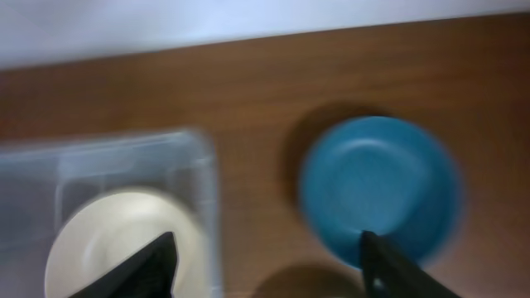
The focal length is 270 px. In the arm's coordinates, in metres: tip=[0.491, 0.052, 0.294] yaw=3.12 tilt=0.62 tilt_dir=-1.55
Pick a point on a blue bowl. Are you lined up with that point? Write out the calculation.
Blue bowl: pixel (379, 182)
Where the gripper would land if lowered straight down: (268, 211)
Error right in the picture ~ 0.161 m
Error up in the picture ~ 0.043 m
Picture right, in the arm's axes = (cos(yaw), sin(yaw)) = (cos(3.12), sin(3.12)) = (-1.000, 0.022)
Picture up, in the arm's axes = (-sin(yaw), cos(yaw)) = (-0.022, -1.000)
Move = error right * picture right + error up * picture up = 0.161 * (-1.000, 0.022) + 0.043 * (-0.022, -1.000) = (-0.162, -0.039) m
New position = tip + move = (0.491, 0.052) + (-0.162, -0.039) = (0.329, 0.013) m
Length of the move = sqrt((-0.162)**2 + (-0.039)**2) = 0.167 m
Lined up (within 0.02 m)? 0.167 >= 0.02, so no
